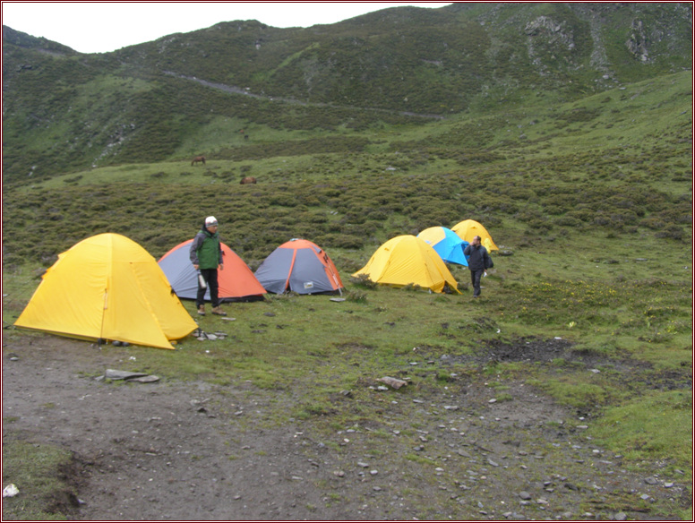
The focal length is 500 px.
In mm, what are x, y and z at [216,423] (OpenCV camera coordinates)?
(-1718, 2117, 6605)

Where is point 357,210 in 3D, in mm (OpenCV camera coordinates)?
(606, -2975, 29656)

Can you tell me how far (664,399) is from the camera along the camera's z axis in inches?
316

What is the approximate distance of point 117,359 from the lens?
27.8 feet

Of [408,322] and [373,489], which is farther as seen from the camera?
[408,322]

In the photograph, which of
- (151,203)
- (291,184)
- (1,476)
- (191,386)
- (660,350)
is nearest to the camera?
(1,476)

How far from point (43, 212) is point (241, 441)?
30.8 metres

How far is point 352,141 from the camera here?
66.7 meters

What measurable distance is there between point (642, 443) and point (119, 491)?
21.3 feet

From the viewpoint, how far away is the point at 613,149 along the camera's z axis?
1770 inches

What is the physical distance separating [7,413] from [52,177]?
56612 millimetres

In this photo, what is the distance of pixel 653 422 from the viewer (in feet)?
24.0

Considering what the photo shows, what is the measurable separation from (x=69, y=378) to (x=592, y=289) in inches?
603

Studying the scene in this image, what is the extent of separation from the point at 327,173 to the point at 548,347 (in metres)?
36.9

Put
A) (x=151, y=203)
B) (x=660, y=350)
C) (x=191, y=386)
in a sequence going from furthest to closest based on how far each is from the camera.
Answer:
(x=151, y=203), (x=660, y=350), (x=191, y=386)

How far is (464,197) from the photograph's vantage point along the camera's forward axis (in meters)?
34.1

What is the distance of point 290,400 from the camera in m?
7.66

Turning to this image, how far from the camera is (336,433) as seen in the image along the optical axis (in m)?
6.68

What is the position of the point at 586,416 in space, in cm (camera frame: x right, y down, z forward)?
(373, 243, 788)

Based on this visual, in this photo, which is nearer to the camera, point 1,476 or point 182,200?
point 1,476

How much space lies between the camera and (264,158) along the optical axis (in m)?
57.7

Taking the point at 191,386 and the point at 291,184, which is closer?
the point at 191,386

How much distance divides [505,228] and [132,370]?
78.9ft
